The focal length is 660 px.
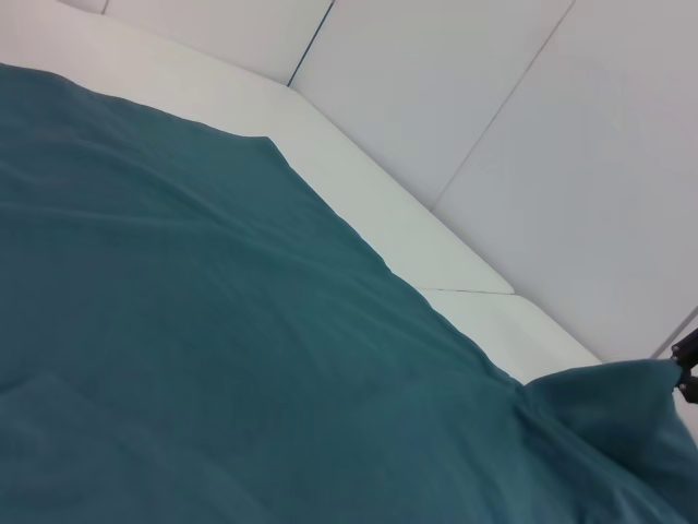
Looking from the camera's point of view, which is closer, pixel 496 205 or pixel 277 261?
pixel 277 261

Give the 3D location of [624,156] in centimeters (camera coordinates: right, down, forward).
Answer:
(35.3, -13.7, 83.9)

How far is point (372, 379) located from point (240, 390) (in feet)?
0.42

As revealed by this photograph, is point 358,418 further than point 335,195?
No

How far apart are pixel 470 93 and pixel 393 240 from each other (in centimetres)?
31.4

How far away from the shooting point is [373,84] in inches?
43.31

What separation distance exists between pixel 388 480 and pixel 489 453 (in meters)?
0.12

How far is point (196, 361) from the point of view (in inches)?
15.34

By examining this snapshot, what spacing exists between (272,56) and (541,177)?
516mm

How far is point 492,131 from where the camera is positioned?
95.9 cm

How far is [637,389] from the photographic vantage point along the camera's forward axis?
523mm

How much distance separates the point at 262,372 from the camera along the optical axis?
16.41 inches

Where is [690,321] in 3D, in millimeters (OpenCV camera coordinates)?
(410, 65, 788)

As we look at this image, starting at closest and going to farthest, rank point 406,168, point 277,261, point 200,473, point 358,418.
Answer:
point 200,473 → point 358,418 → point 277,261 → point 406,168

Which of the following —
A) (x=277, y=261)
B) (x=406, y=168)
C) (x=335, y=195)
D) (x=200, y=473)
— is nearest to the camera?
(x=200, y=473)

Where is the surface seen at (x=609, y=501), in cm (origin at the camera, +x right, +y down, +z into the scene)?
(19.5, 17.2, 48.9)

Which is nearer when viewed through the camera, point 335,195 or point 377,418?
point 377,418

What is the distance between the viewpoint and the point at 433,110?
3.364 ft

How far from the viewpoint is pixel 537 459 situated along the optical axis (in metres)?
0.52

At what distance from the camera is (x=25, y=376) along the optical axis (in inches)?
12.22

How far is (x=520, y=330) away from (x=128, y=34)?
0.64 metres

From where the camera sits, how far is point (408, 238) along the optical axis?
84.4 cm

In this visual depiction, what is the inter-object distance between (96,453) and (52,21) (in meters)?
0.65
